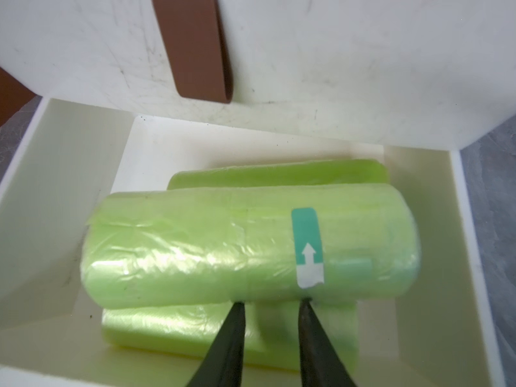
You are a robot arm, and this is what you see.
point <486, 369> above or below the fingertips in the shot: below
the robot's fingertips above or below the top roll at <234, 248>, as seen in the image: below
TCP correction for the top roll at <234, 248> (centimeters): 1.5 left and 3.0 up
